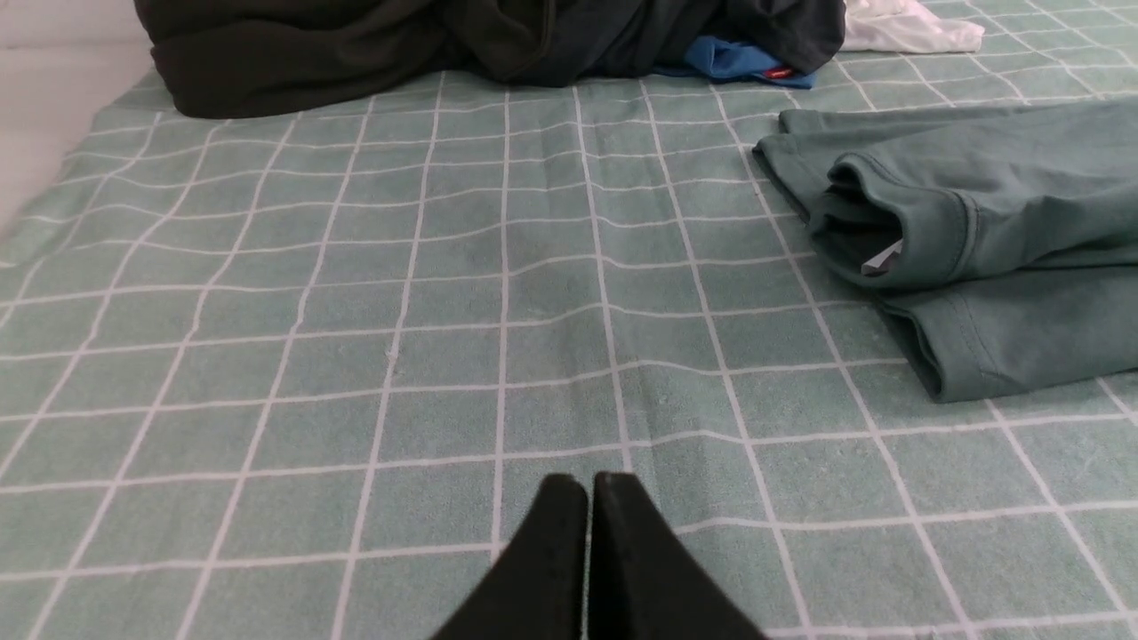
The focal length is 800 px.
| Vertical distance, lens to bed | 0.224 m |
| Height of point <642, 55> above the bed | 0.018 m |
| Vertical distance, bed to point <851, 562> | 0.000 m |
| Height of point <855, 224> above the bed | 0.028 m |
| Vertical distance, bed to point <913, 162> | 0.041 m |
